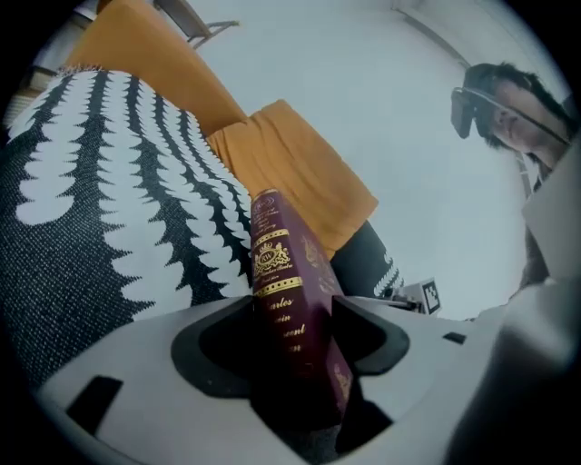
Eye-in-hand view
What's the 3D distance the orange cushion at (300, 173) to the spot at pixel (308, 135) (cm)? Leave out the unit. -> 13.6
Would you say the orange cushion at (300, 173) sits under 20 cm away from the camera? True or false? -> False.
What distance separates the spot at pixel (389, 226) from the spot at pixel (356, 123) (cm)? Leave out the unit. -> 62.5
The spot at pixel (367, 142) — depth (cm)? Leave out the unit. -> 58.6
